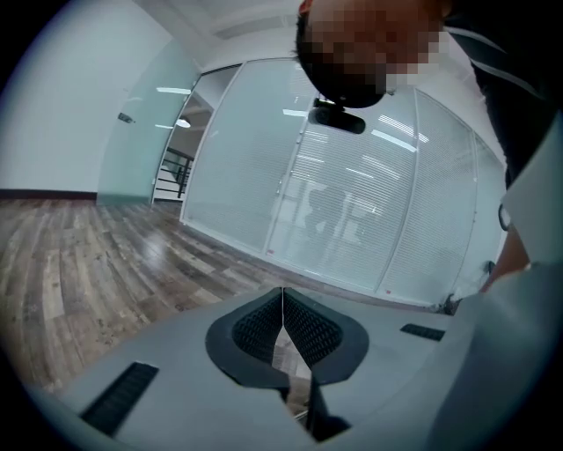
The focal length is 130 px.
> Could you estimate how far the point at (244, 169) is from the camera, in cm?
115.7 centimeters.
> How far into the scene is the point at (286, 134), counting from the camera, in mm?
1052 millimeters.
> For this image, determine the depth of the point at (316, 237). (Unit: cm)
106.7 centimeters.
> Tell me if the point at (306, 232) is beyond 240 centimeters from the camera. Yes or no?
No.
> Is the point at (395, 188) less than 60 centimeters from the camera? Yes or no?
No.
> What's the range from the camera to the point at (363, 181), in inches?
37.7 inches.
